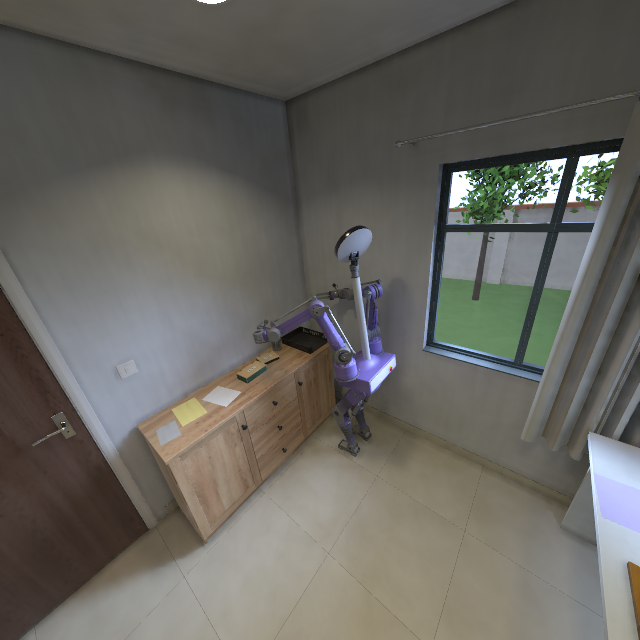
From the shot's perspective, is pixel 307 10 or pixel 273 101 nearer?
pixel 307 10

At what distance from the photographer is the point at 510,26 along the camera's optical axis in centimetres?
111.2

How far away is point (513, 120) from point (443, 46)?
0.537m

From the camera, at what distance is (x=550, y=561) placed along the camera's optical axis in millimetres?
1455

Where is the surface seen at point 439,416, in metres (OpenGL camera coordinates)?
(0.944, -0.762, -2.075)

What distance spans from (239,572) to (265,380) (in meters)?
1.096

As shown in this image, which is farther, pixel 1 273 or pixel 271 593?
pixel 271 593

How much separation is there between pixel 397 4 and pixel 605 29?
0.772m

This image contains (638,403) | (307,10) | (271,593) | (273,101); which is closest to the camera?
(307,10)

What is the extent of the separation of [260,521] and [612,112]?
108.77 inches

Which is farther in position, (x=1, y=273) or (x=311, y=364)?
(x=311, y=364)

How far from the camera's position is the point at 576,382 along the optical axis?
1.310 m

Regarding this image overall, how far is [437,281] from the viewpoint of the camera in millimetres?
1768

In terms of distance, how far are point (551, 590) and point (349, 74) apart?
304.9cm

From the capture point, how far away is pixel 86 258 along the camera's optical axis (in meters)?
1.256

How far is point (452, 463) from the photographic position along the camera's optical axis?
202.1 cm

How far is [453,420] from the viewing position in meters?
2.007

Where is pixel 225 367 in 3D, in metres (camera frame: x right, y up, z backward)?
(-0.715, -0.359, -1.986)

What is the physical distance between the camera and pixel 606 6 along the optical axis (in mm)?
953

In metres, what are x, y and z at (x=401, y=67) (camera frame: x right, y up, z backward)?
(0.435, 1.348, -1.402)

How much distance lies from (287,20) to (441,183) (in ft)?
3.446

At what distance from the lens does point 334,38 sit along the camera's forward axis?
4.004 feet

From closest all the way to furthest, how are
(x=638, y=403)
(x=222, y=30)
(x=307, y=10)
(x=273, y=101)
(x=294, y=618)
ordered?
(x=307, y=10), (x=222, y=30), (x=638, y=403), (x=294, y=618), (x=273, y=101)
